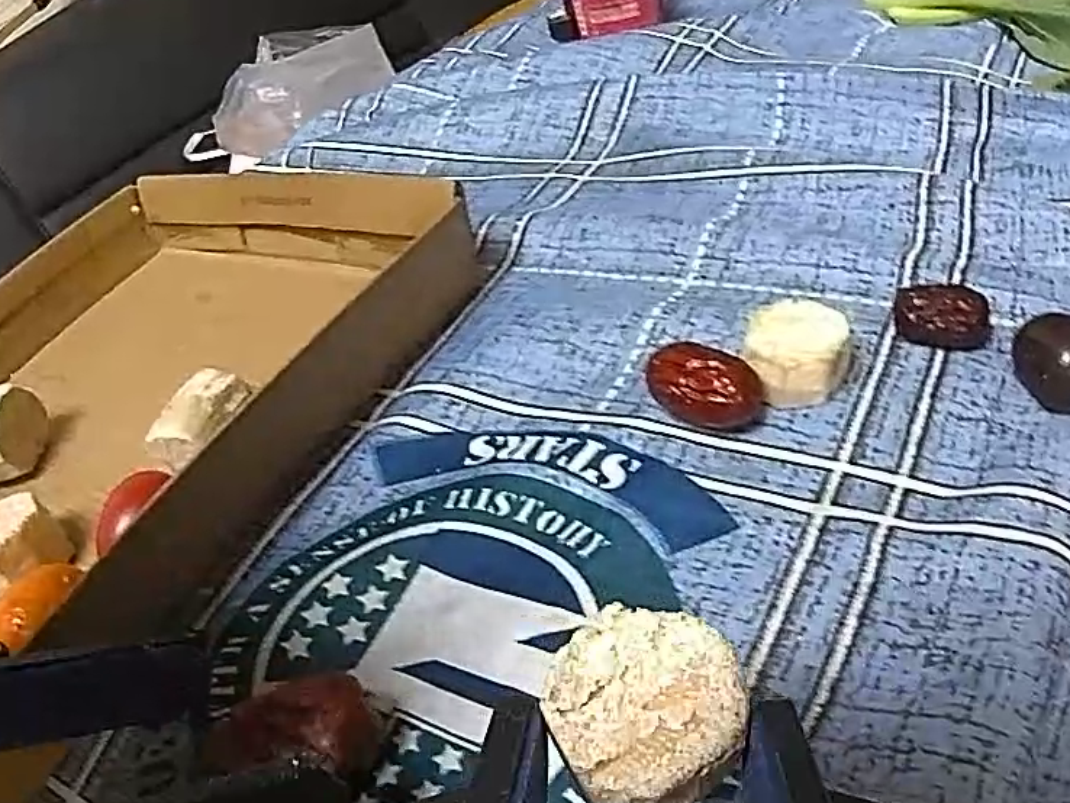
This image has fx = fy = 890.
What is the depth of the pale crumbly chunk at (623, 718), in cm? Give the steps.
Physical span ≈ 2.7 cm
Opposite edges: (556, 750), (740, 665)
Apparent span = √((740 - 556)² + (750 - 665)²) = 203 px
Depth = focal length × physical span / apparent span = 890 × 2.7 / 203 = 11.8 cm
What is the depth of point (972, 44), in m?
0.39
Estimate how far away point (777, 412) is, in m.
0.23
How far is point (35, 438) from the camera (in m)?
0.26
